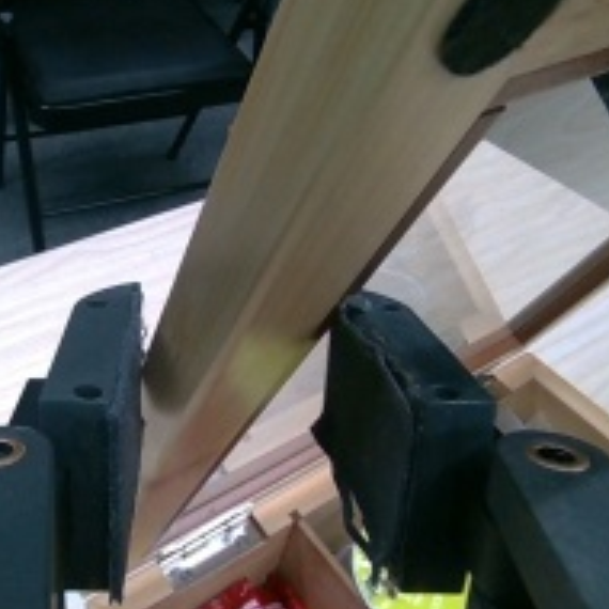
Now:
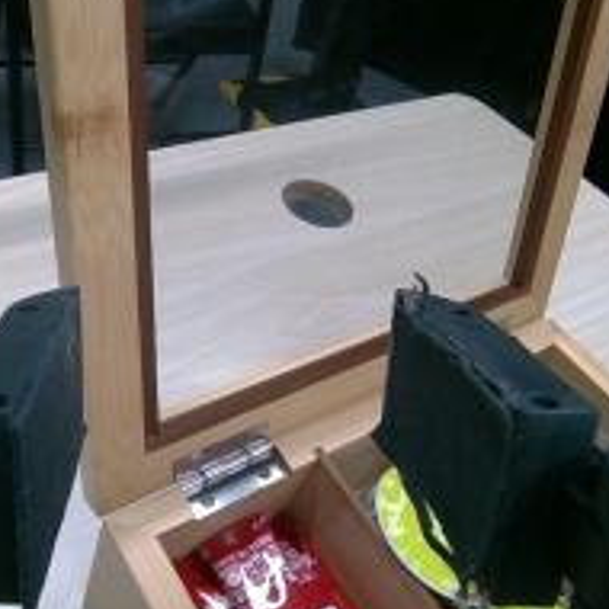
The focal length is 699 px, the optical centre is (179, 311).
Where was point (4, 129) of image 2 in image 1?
[22, 199]
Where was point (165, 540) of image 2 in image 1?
out of view
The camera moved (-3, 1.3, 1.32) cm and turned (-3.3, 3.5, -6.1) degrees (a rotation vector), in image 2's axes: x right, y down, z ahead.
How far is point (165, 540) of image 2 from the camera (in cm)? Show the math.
Same point in image 1: out of view, so can't triangulate
Estimated depth ~ 21.9 cm
